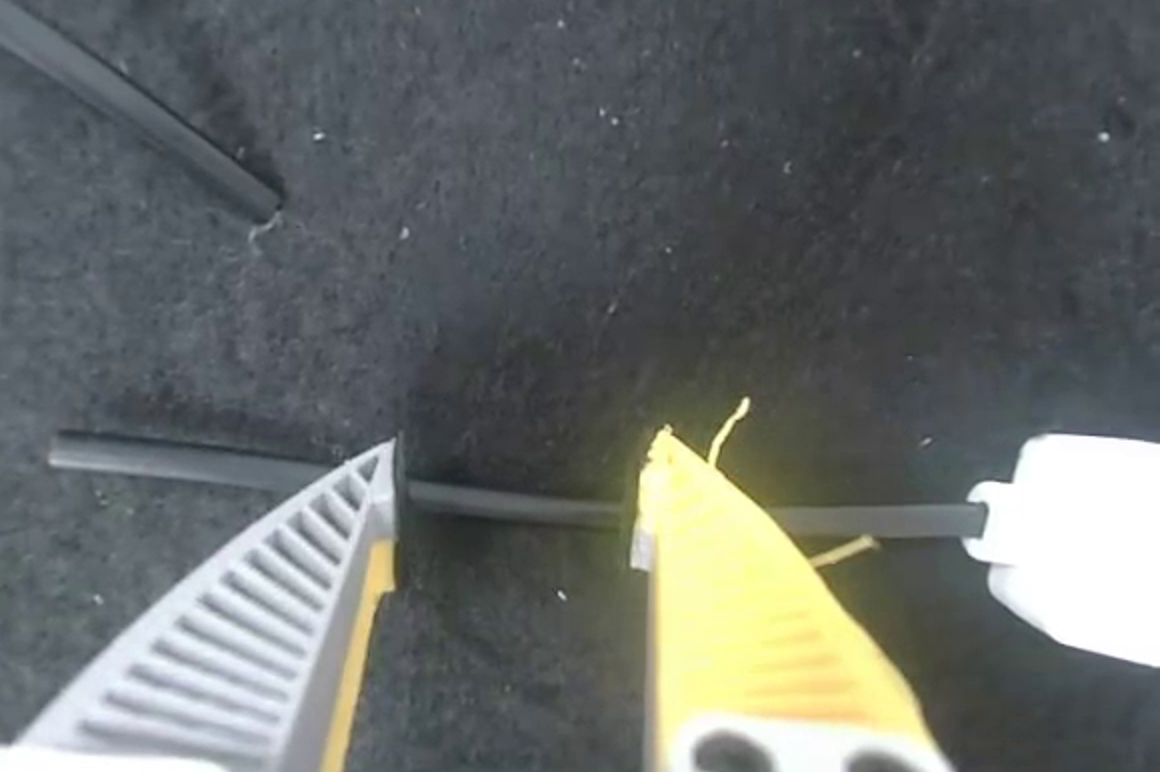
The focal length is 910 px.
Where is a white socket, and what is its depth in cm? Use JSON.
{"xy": [1081, 547], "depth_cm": 13.2}
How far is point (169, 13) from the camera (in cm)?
12.8
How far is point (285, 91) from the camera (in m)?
0.130
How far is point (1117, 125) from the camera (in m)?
0.143
